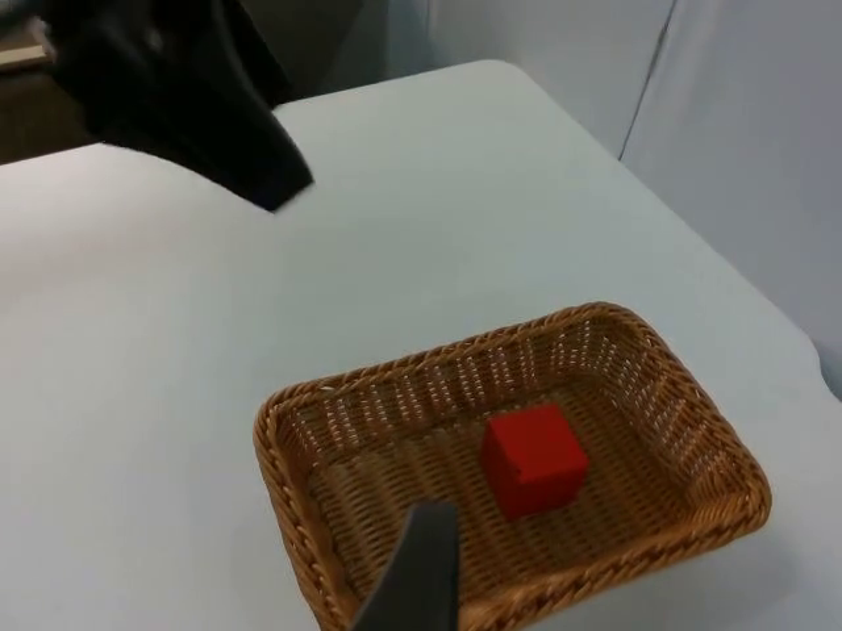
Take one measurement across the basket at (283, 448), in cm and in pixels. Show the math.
Physical size ≈ 29.8 cm
Edges: (284, 541), (724, 418)
Size in the image = √((724 − 284)² + (541 − 418)²) = 457 px
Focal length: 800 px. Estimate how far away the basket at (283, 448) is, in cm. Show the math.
Depth = focal length × physical size ÷ size in the image = 800 × 29.8 ÷ 457 = 52.2 cm
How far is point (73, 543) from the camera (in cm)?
50.2
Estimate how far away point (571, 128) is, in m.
0.857
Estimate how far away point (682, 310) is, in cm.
69.5
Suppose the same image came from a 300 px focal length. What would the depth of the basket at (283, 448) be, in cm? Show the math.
Depth = focal length × physical size ÷ size in the image = 300 × 29.8 ÷ 457 = 19.6 cm
